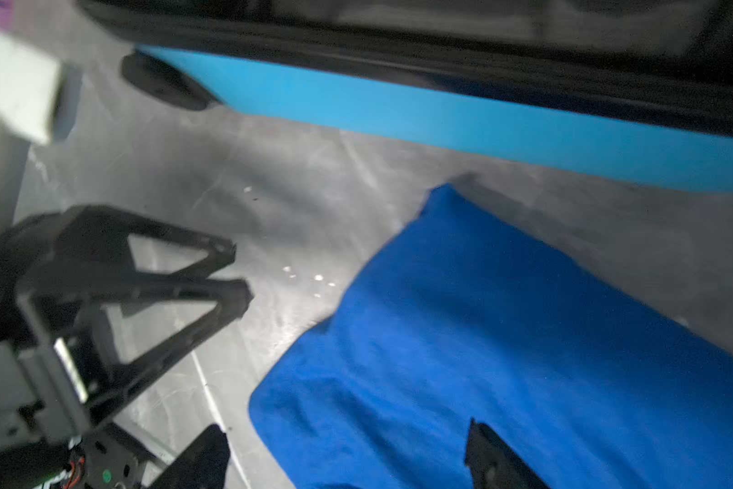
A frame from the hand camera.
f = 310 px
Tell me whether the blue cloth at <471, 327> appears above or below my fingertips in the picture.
Above.
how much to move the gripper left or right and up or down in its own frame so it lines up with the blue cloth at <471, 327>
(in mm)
Right 77 mm, down 22 mm.
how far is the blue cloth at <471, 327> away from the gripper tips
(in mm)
Approximately 113 mm.
